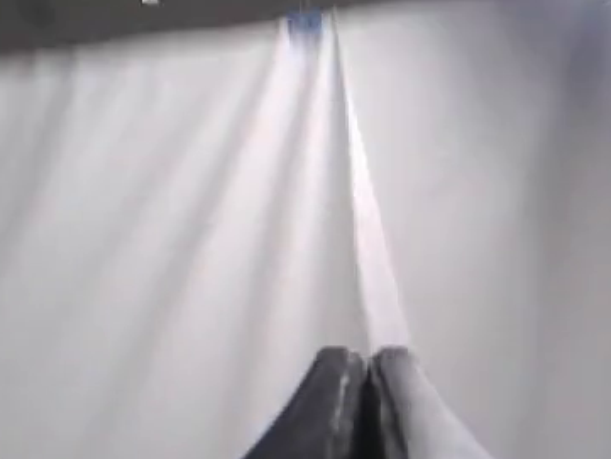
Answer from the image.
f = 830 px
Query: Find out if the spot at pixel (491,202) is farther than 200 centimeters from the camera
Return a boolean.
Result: False
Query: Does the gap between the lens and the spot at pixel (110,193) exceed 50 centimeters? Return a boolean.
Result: True
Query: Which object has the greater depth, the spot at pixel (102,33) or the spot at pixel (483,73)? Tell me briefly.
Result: The spot at pixel (483,73), I'd say.
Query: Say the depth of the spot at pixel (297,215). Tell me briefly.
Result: Looks like 84.8 centimeters.
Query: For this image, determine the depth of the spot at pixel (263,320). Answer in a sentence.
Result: I'd estimate 78.0 centimeters.
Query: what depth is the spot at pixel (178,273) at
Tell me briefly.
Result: Roughly 78.6 centimeters.
